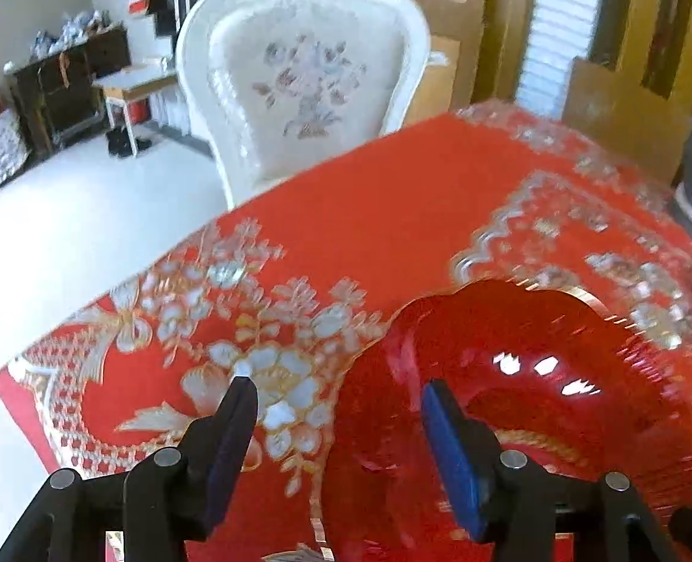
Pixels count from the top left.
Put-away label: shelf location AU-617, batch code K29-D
Check which of the surface at x=96, y=36 and the surface at x=494, y=204 is farther from the camera. Use a full sentence. Answer: For the surface at x=96, y=36 versus the surface at x=494, y=204, the deeper object is the surface at x=96, y=36.
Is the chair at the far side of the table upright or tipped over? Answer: Upright
Depth to the red scalloped plate at x=537, y=423, please. Use a full sentence. Answer: The distance between the lens and the red scalloped plate at x=537, y=423 is 171 mm.
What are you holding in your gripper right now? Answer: I'm not holding anything; there is nothing between my fingers that I have gripped.
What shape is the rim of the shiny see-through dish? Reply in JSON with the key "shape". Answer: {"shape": "round with a scalloped edge"}
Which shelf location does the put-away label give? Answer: AU-617
Of the white ornate chair at x=306, y=78 and the red flowered tablecloth at x=343, y=217, which sits deeper in the scene? Use a full sentence. Answer: Out of the white ornate chair at x=306, y=78 and the red flowered tablecloth at x=343, y=217, the one further from the camera is the white ornate chair.
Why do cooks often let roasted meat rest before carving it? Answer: Resting lets the juices settle back through the meat, so less runs out when it is cut.
